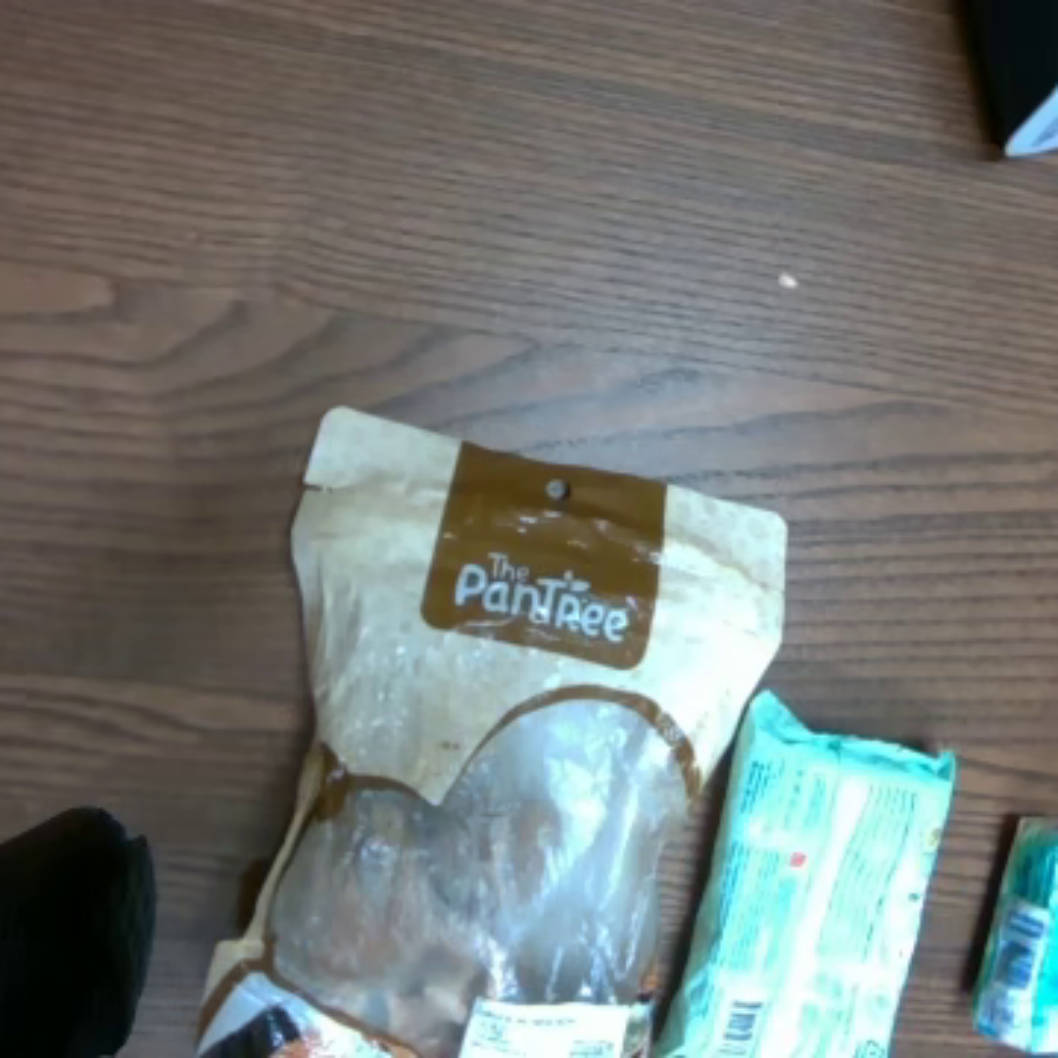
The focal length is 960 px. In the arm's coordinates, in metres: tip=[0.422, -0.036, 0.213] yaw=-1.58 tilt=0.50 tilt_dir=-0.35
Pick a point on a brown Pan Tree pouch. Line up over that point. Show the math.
Brown Pan Tree pouch: at (542, 598)
Spot straight below the gripper: (476, 653)
Error right in the image ≈ 0.020 m
Error up in the image ≈ 0.016 m
Image right, in the arm's axes = (cos(yaw), sin(yaw)) = (cos(-1.58), sin(-1.58)) = (-0.009, -1.000)
Image up, in the arm's axes = (-sin(yaw), cos(yaw)) = (1.000, -0.009)
Move = error right × image right + error up × image up = 0.020 × (-0.009, -1.000) + 0.016 × (1.000, -0.009) = (0.016, -0.020) m
Target = tip + move = (0.422, -0.036) + (0.016, -0.020) = (0.438, -0.056) m
Distance to move = √(0.016² + (-0.020)²) = 0.026 m
Lined up already (within 0.02 m)? 0.026 ≥ 0.02, so no
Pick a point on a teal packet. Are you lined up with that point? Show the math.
Teal packet: at (809, 915)
Spot straight below the gripper: (476, 653)
Error right in the image ≈ 0.109 m
Error up in the image ≈ -0.087 m
Image right, in the arm's axes = (cos(yaw), sin(yaw)) = (cos(-1.58), sin(-1.58)) = (-0.009, -1.000)
Image up, in the arm's axes = (-sin(yaw), cos(yaw)) = (1.000, -0.009)
Move = error right × image right + error up × image up = 0.109 × (-0.009, -1.000) + (-0.087) × (1.000, -0.009) = (-0.088, -0.108) m
Target = tip + move = (0.422, -0.036) + (-0.088, -0.108) = (0.334, -0.144) m
Distance to move = √((-0.088)² + (-0.108)²) = 0.139 m
Lined up (within 0.02 m)? 0.139 ≥ 0.02, so no
